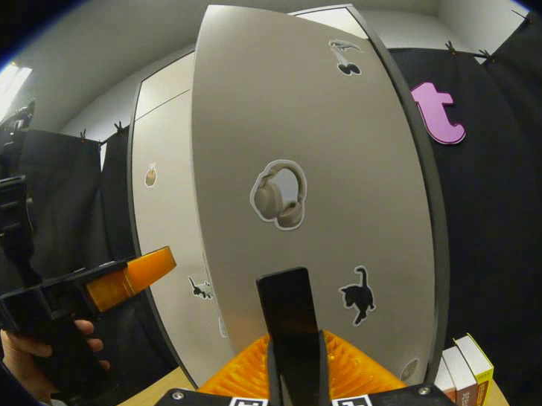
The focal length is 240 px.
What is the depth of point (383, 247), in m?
0.209
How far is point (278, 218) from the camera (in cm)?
16.6
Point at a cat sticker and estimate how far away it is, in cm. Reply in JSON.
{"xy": [356, 293], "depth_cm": 19.4}
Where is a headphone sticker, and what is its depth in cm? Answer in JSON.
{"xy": [277, 211], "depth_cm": 16.6}
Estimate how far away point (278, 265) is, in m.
0.163
